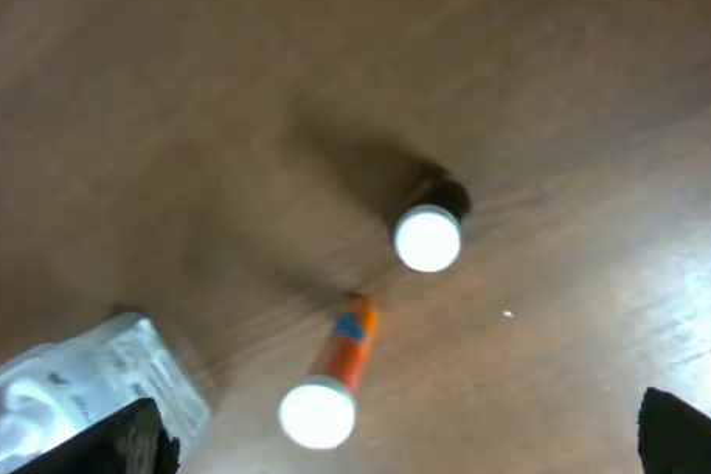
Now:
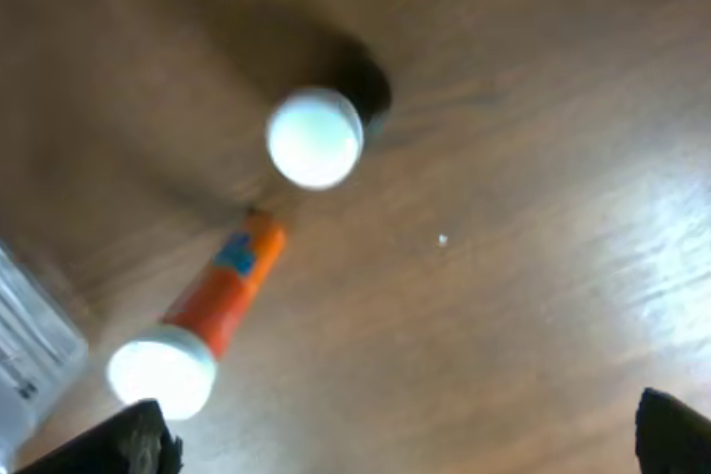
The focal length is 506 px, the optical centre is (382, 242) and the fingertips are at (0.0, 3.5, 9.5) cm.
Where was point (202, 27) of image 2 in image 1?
[320, 157]
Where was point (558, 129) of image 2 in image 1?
[596, 222]
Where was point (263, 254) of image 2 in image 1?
[366, 328]
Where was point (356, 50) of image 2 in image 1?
[437, 171]
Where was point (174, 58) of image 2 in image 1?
[298, 181]
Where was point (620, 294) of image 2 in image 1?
[664, 357]
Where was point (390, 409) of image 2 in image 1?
[466, 469]
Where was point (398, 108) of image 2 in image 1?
[473, 212]
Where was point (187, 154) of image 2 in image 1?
[303, 252]
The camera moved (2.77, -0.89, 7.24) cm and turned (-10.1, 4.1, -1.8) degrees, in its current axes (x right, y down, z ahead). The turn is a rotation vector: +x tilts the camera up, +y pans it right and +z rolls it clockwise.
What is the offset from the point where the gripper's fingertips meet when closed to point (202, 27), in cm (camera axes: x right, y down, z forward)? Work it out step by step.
Same point in image 1: (320, 157)
Lens distortion: small
Without the rotation = (320, 157) rotated by (10.1, -4.1, 1.8) degrees = (283, 57)
Disparity in x = 283 − 202 = 81 px
Pixels from centre = 283 − 382 = -99 px
Depth = (focal length × move right − pixels from centre × move ahead) ÷ disparity = (506 × 2.77 − (-99) × 7.24) ÷ 81 = (1401.62 − (-716.76)) ÷ 81 = 2118.38 ÷ 81 = 26.2 cm
Right of the camera = (x − centre x) × depth ÷ focal length = (202 − 382) × 26.2 ÷ 506 = -9.3 cm
Down from the camera = (y − centre y) × depth ÷ focal length = (27 − 242) × 26.2 ÷ 506 = -11.1 cm
From the fingertips = (right, down, depth) − fingertips = (-9.3, -11.1, 26.2) − (0.0, 3.5, 9.5) = (-9.3, -14.6, 16.7) cm
Between the fingers? no
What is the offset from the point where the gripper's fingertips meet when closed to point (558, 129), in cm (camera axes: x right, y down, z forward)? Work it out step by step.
Same point in image 1: (596, 222)
Lens distortion: small, but there's too little parallax to triangulate reliably
Depth by eye ≈ 26.6 cm
Right of the camera = (x − centre x) × depth ÷ focal length = (558 − 382) × 26.6 ÷ 506 = 9.3 cm
Down from the camera = (y − centre y) × depth ÷ focal length = (129 − 242) × 26.6 ÷ 506 = -5.9 cm
From the fingertips = (right, down, depth) − fingertips = (9.3, -5.9, 26.6) − (0.0, 3.5, 9.5) = (9.3, -9.4, 17.1) cm
Between the fingers? no
